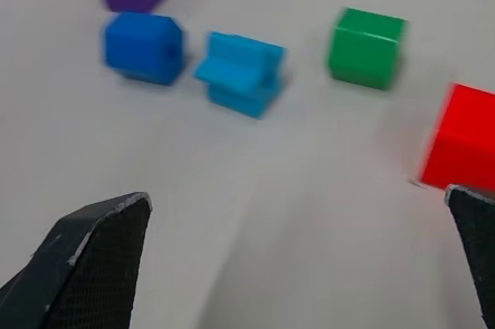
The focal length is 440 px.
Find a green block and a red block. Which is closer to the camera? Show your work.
Green block: at (364, 50), depth ≈ 18.6 cm
Red block: at (482, 134), depth ≈ 14.3 cm
Depths: 14.3 < 18.6
Closer to the camera: red block
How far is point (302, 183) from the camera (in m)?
0.173
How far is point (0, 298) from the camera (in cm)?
6.1
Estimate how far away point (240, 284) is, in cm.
14.7
